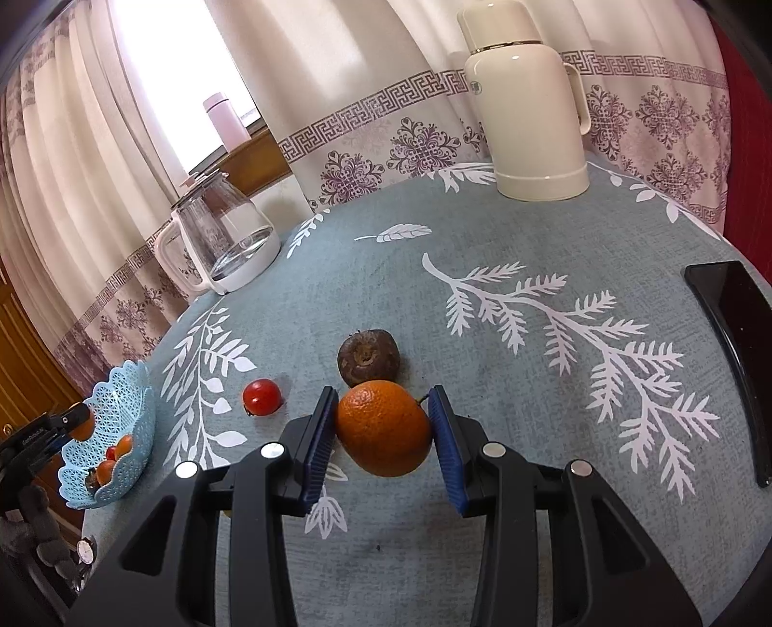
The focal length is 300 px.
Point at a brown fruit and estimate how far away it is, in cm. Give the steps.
Position in the image: (368, 356)
Edge pixels: (337, 361), (399, 353)
Apparent size = √((399 - 337)² + (361 - 353)²) = 63 px
Actual size ≈ 4.1 cm
Depth = focal length · actual size / apparent size = 300 · 4.1 / 63 = 19.5 cm
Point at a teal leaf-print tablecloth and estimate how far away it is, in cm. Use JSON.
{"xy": [483, 309], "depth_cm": 19.7}
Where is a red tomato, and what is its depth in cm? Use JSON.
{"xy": [261, 397], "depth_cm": 20.0}
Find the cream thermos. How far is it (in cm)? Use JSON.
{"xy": [526, 102], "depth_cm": 21.7}
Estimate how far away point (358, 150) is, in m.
0.511
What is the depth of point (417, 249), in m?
0.289
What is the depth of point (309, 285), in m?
0.329
